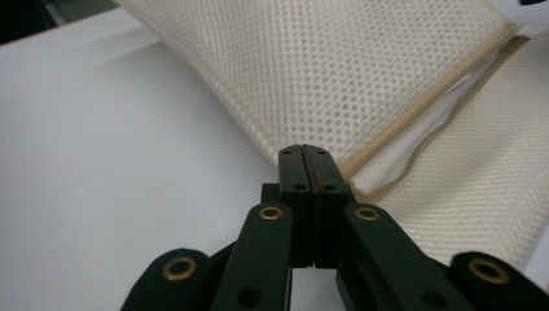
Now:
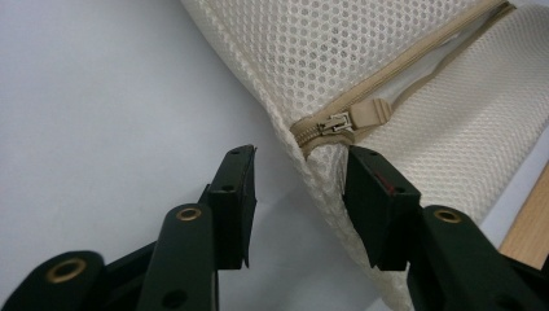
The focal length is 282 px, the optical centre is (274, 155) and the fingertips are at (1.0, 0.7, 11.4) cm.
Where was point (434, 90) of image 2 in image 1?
[451, 137]
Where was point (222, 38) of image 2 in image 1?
[240, 115]
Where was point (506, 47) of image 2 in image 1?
[524, 81]
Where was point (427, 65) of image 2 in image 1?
[441, 113]
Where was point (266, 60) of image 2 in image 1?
[280, 130]
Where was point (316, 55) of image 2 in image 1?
[330, 121]
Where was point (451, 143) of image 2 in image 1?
[474, 190]
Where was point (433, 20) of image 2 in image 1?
[433, 73]
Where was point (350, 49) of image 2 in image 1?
[359, 112]
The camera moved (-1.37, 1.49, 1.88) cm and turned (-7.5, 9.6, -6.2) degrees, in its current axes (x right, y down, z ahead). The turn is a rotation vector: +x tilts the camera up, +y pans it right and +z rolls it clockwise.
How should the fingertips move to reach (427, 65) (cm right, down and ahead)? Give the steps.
In image 1: (441, 113)
Lens distortion: small
With the camera's turn undone = (441, 113) rotated by (7.5, -9.6, 6.2) degrees = (391, 94)
Parallax in x = 391 − 427 = -36 px
Pixels from centre = 391 − 274 = 117 px
Depth = (focal length × move right − pixels from centre × move ahead) ÷ parallax = (282 × (-1.37) − 117 × 1.88) ÷ (-36) = (-386.34 − 219.96) ÷ (-36) = -606.3 ÷ (-36) = 16.8 cm
Right of the camera = (x − centre x) × depth ÷ focal length = (427 − 274) × 16.8 ÷ 282 = 9.1 cm
Down from the camera = (y − centre y) × depth ÷ focal length = (65 − 155) × 16.8 ÷ 282 = -5.4 cm
Offset = (right, down, depth) − fingertips = (9.1, -5.4, 16.8) − (1.0, 0.7, 11.4) = (8.1, -6.1, 5.4) cm
Between the fingers? no
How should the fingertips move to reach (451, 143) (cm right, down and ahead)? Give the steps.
In image 1: (474, 190)
Lens distortion: small
With the camera's turn undone = (474, 190) rotated by (7.5, -9.6, 6.2) degrees = (406, 168)
Parallax in x = 406 − 451 = -45 px
Pixels from centre = 406 − 274 = 132 px
Depth = (focal length × move right − pixels from centre × move ahead) ÷ parallax = (282 × (-1.37) − 132 × 1.88) ÷ (-45) = (-386.34 − 248.16) ÷ (-45) = -634.5 ÷ (-45) = 14.1 cm
Right of the camera = (x − centre x) × depth ÷ focal length = (451 − 274) × 14.1 ÷ 282 = 8.8 cm
Down from the camera = (y − centre y) × depth ÷ focal length = (143 − 155) × 14.1 ÷ 282 = -0.6 cm
Offset = (right, down, depth) − fingertips = (8.8, -0.6, 14.1) − (1.0, 0.7, 11.4) = (7.8, -1.3, 2.7) cm
Between the fingers? no
